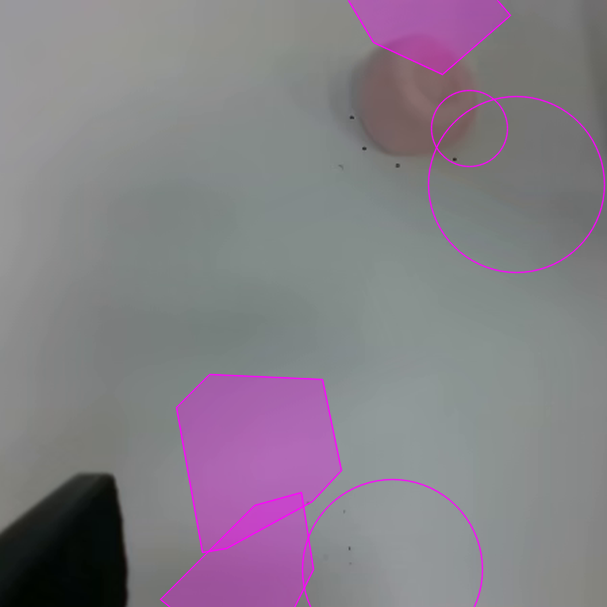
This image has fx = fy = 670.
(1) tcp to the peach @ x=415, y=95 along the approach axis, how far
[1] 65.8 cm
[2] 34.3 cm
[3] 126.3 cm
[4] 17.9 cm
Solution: [2]
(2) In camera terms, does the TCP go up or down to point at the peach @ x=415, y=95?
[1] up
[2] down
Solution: [1]
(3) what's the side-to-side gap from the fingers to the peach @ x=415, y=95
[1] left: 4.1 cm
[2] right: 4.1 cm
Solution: [2]
